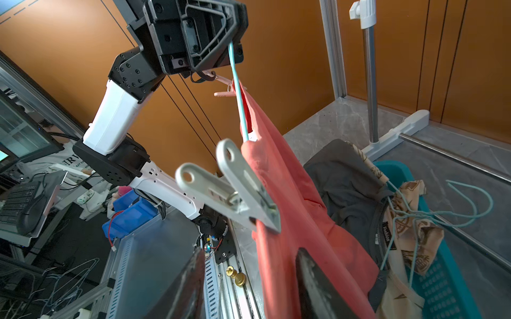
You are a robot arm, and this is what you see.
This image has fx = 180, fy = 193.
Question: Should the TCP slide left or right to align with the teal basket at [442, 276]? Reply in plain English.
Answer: The lateral correction needed for the teal basket at [442, 276] is to the right.

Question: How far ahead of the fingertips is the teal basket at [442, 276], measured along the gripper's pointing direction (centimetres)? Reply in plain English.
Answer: Along the tool axis, the teal basket at [442, 276] sits beyond the tool tip by 11.5 centimetres.

